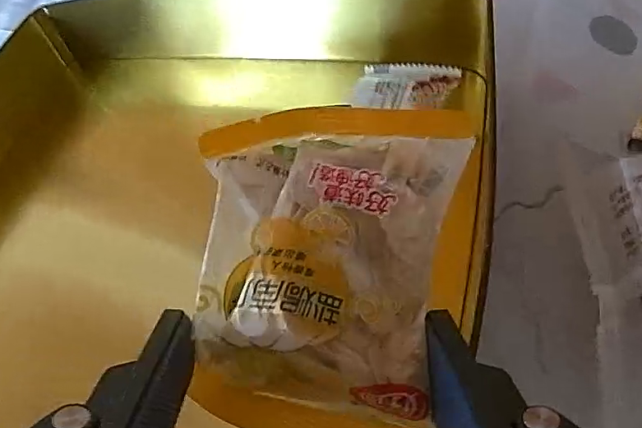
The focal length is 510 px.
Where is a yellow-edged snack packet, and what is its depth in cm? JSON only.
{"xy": [330, 206], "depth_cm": 11.8}
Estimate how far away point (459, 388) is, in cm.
8.7
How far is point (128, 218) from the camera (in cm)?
23.3
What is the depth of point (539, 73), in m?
0.235
